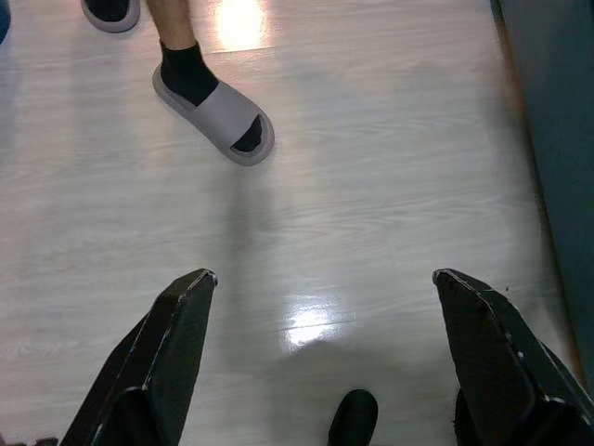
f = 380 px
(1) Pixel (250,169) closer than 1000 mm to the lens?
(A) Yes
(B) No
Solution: A
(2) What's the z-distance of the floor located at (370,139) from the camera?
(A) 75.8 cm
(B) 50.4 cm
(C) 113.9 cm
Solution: A
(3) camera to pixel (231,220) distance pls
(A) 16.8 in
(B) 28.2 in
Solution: B
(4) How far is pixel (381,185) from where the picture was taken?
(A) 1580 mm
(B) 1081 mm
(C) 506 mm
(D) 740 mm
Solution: D
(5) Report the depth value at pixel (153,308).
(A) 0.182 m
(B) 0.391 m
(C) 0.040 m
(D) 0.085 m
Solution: D
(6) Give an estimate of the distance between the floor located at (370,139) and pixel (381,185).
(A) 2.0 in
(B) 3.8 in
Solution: B
